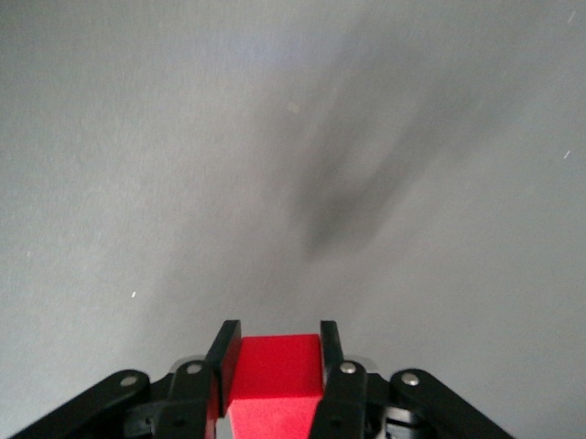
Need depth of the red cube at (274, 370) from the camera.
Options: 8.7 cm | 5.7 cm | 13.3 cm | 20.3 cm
13.3 cm
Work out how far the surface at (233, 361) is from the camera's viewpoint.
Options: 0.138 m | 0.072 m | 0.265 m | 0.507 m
0.138 m
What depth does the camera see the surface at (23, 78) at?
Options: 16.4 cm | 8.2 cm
16.4 cm
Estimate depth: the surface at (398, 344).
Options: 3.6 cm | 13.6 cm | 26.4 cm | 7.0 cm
26.4 cm
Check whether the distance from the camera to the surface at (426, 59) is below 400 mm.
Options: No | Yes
Yes
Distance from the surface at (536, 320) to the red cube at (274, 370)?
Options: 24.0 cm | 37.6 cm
24.0 cm
